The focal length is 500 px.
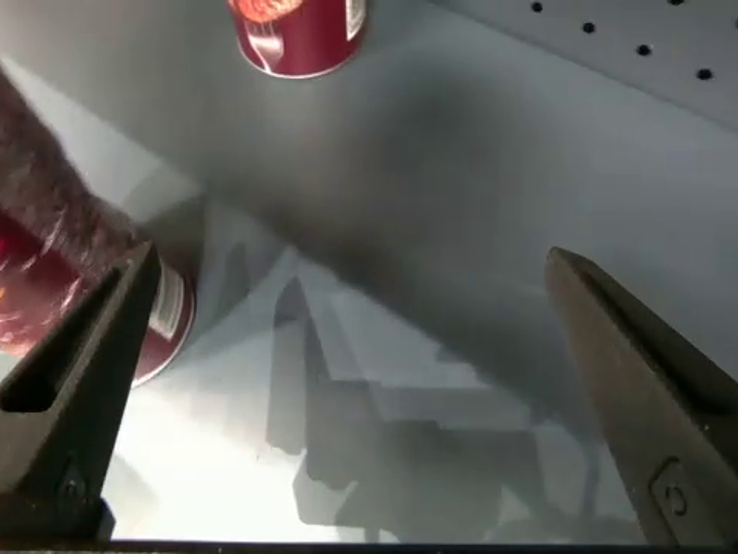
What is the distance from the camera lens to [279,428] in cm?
19.9

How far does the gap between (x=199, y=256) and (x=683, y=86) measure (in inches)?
9.13

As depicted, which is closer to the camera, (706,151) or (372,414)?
(372,414)

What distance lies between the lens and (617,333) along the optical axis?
9.9 centimetres

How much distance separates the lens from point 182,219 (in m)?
0.24

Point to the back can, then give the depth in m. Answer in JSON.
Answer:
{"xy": [299, 31], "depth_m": 0.236}

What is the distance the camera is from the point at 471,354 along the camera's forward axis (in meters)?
0.21

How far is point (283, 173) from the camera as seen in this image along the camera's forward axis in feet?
0.81

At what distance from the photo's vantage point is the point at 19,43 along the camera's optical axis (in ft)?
0.95

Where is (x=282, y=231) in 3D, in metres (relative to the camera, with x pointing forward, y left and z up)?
(0.235, 0.042, 0.021)

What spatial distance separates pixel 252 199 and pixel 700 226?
0.20 meters

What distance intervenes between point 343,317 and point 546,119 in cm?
14.2

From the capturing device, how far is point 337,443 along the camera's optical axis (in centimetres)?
19.7

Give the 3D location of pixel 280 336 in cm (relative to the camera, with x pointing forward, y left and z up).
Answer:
(21.4, 3.9, -2.6)

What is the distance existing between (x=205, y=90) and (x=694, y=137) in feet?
0.80

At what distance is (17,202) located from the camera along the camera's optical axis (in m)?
0.12

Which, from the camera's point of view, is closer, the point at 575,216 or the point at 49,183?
the point at 49,183

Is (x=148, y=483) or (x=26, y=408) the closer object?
(x=26, y=408)
